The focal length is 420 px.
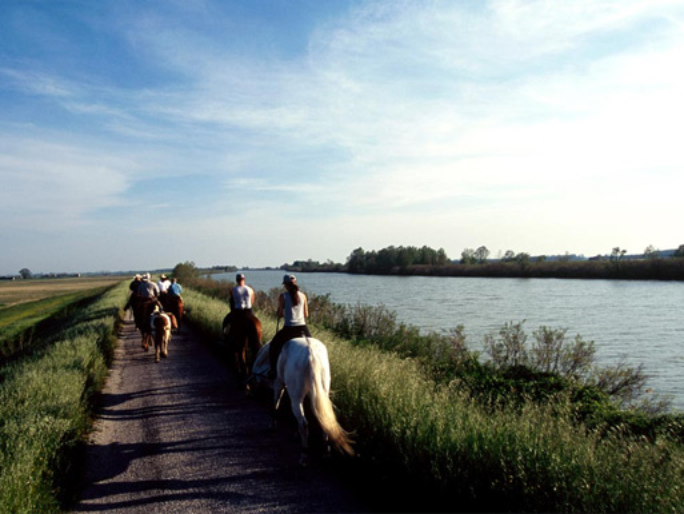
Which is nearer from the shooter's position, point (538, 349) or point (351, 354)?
point (351, 354)

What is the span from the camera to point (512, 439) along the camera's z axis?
4.46 metres

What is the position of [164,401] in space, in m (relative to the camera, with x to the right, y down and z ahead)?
(-3.43, 2.79, 8.06)

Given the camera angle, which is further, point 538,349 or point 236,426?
point 538,349

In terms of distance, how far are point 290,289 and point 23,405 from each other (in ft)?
14.1

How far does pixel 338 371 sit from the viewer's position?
7.28 metres

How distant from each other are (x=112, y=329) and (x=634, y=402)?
16504 mm

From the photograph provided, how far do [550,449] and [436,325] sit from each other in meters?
17.2

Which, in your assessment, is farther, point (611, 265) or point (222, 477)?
point (611, 265)

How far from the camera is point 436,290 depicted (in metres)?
42.2

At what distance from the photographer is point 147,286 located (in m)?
14.6

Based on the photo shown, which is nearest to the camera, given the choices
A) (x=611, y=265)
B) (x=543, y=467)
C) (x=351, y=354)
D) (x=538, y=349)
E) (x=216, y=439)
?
(x=543, y=467)

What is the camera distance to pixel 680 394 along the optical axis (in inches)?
457

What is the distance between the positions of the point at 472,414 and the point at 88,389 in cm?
691

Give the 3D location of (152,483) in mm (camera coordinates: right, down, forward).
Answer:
(-2199, 2635, 4833)

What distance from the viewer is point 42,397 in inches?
255

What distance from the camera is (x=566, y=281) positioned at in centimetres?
4936

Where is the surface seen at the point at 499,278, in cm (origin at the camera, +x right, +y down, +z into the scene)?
(2171, 300, 5873)

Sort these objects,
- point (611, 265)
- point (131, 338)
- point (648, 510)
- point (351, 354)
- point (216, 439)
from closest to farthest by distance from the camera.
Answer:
point (648, 510), point (216, 439), point (351, 354), point (131, 338), point (611, 265)

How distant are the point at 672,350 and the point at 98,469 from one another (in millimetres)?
18623

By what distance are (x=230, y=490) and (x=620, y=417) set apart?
21.8 ft

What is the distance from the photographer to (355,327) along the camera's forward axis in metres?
16.8

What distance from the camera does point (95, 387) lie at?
8.51m
